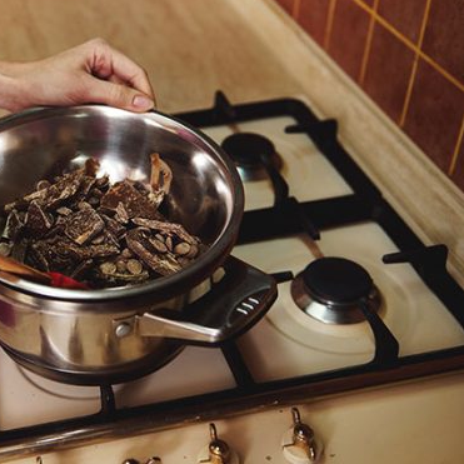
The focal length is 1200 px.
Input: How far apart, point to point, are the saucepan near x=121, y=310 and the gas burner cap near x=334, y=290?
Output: ~238 mm
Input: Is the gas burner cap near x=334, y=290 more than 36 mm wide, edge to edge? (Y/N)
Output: Y.
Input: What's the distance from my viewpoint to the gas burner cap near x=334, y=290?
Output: Looks like 989 mm.
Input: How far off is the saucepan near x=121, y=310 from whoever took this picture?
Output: Estimated at 833 mm.
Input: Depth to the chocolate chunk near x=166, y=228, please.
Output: Close to 954 mm.
